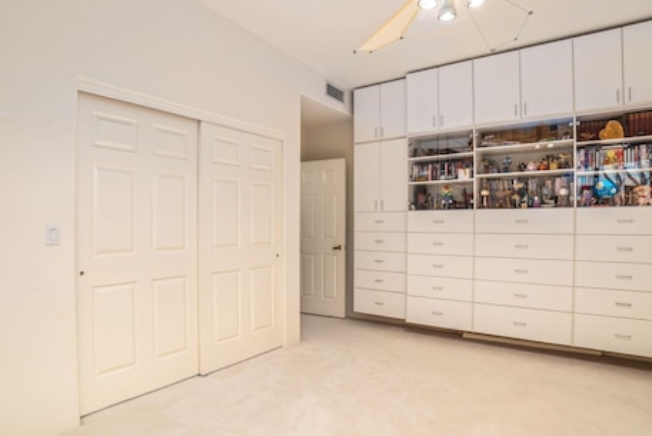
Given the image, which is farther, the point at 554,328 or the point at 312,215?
the point at 312,215

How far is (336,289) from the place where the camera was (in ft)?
16.2

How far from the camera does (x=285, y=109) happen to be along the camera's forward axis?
3.67 metres

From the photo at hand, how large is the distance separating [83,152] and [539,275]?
3746 millimetres

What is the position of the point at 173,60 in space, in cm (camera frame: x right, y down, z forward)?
(-110, -115, 273)

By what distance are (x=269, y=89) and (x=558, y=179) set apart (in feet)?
9.69

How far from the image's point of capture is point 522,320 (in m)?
3.49

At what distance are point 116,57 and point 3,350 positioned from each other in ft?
5.83

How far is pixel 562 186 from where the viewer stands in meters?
3.53

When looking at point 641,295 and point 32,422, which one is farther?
point 641,295

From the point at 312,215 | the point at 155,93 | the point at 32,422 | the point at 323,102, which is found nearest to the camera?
the point at 32,422

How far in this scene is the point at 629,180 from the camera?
314cm

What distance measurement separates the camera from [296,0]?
8.96ft

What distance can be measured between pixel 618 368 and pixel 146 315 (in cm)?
381

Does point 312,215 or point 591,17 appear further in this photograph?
point 312,215

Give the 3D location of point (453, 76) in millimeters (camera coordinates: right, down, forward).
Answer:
(1359, -1501, 3814)

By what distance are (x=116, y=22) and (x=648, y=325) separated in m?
4.54

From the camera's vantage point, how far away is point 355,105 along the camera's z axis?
180 inches

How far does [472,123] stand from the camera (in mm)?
3728

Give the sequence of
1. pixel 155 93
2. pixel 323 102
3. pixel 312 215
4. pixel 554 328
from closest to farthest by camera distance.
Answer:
1. pixel 155 93
2. pixel 554 328
3. pixel 323 102
4. pixel 312 215

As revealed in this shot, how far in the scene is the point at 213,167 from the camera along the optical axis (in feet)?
10.2

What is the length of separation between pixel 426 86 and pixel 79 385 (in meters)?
3.93

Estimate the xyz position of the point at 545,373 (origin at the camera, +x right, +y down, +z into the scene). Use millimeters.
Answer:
(1802, 1268, 3014)
